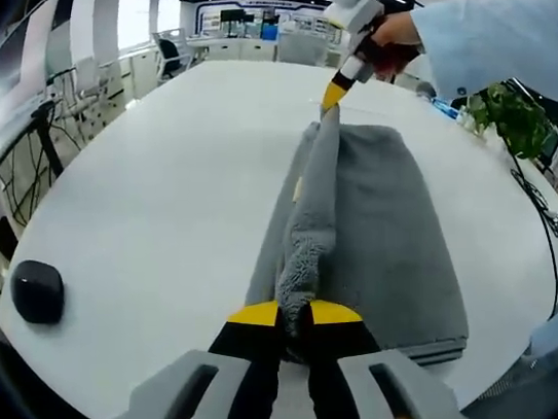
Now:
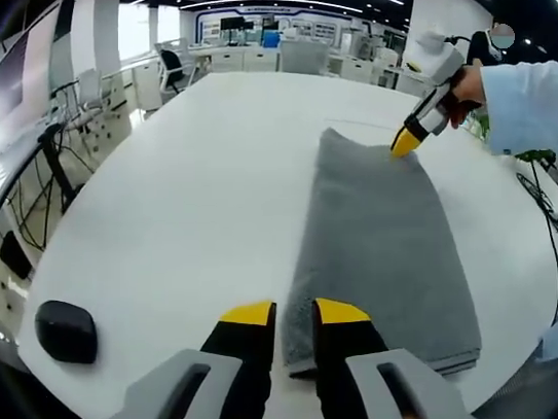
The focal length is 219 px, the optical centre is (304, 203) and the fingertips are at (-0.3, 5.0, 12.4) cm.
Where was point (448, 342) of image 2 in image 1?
[433, 327]
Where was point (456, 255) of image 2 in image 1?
[442, 238]
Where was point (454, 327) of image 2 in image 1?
[439, 312]
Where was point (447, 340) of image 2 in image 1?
[432, 325]
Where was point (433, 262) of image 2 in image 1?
[415, 242]
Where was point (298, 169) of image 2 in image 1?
[283, 152]
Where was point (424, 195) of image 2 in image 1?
[409, 176]
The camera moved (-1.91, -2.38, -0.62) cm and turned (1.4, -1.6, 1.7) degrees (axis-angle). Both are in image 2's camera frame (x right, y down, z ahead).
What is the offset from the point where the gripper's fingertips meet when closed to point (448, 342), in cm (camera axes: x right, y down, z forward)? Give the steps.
Match in image 1: (433, 327)
Lens distortion: too large to triangulate
Depth ~ 13.0 cm
Right of the camera ~ 12.6 cm
Down from the camera ~ 12.1 cm
From the fingertips = (right, down, depth) - fingertips = (12.6, 12.1, 13.0) - (-0.3, 5.0, 12.4) = (12.9, 7.1, 0.6) cm
Would closing now pinch that exact spot? no
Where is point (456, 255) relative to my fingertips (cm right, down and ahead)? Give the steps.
Match in image 1: (442, 238)
Lens distortion: too large to triangulate
Depth ~ 22.0 cm
Right of the camera ~ 19.2 cm
Down from the camera ~ 6.6 cm
From the fingertips = (right, down, depth) - fingertips = (19.2, 6.6, 22.0) - (-0.3, 5.0, 12.4) = (19.5, 1.6, 9.6) cm
Would closing now pinch that exact spot? no
